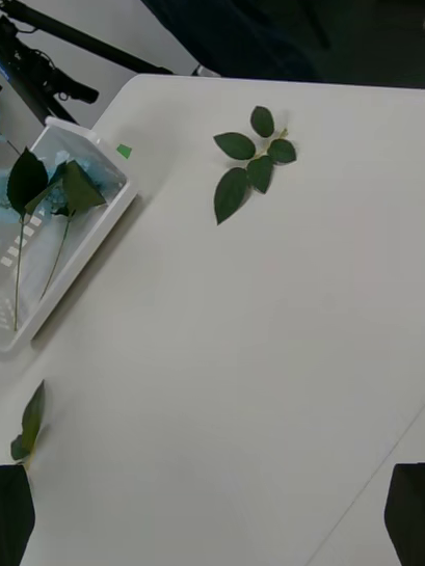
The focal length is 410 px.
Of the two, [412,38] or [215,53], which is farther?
[412,38]

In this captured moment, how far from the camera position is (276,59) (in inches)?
41.55

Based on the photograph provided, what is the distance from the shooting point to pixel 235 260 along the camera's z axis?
1.507ft

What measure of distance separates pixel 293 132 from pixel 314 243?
170mm

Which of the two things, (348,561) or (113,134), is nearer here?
(348,561)

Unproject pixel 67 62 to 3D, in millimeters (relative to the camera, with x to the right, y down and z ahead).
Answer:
(-725, -1100, 1977)

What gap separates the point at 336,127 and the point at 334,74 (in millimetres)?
1375

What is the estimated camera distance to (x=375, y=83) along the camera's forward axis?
1453mm

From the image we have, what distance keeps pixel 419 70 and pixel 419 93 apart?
3.901 ft

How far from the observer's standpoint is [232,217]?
19.45 inches

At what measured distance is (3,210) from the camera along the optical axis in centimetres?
65.3

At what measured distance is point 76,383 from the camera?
21.21 inches

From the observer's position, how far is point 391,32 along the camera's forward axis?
4.980 feet

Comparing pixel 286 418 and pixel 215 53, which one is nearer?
pixel 286 418

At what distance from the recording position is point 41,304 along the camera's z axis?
606mm

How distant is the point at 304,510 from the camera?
30.3cm

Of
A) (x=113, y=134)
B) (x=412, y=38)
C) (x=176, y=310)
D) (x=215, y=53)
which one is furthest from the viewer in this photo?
(x=412, y=38)

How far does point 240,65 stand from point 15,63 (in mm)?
558

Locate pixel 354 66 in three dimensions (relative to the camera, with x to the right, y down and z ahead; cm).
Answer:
(54.7, -83.1, 155.7)

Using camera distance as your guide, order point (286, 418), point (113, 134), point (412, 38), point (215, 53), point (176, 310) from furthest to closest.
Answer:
point (412, 38)
point (215, 53)
point (113, 134)
point (176, 310)
point (286, 418)

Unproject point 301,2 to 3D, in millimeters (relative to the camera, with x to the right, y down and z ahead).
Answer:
(360, -1129, 1614)

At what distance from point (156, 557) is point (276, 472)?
5.46 inches

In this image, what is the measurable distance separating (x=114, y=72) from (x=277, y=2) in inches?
37.48
